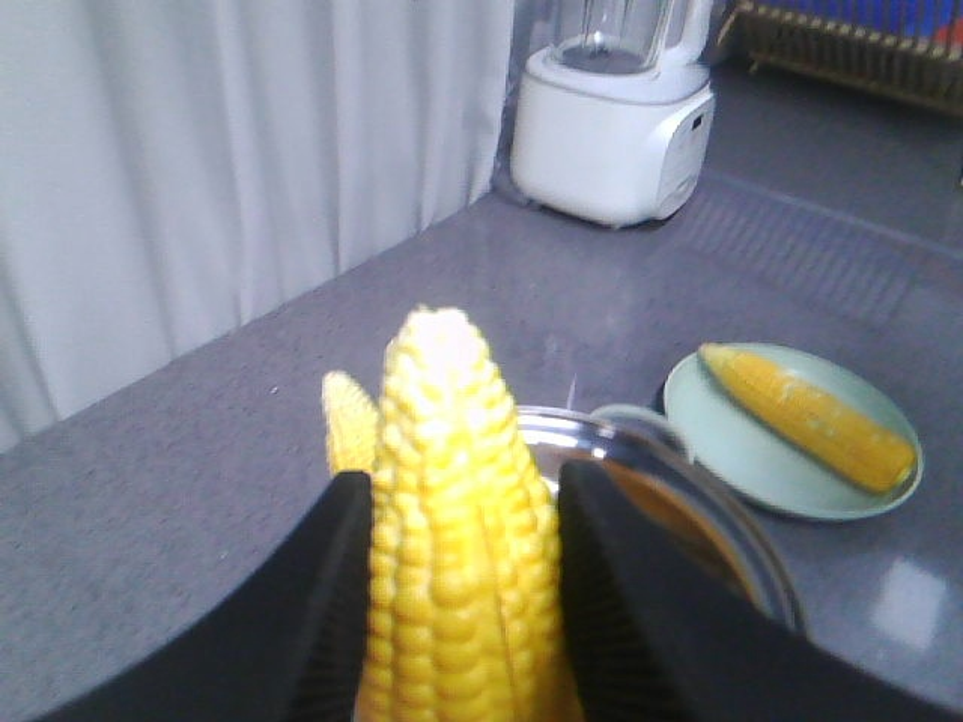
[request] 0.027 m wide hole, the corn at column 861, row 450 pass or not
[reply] no
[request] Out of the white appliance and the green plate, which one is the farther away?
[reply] In terms of distance to the camera, between the white appliance and the green plate the larger belongs to the white appliance.
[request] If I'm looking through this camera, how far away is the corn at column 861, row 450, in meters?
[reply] The camera's distance to the corn at column 861, row 450 comes out to 0.577 m.
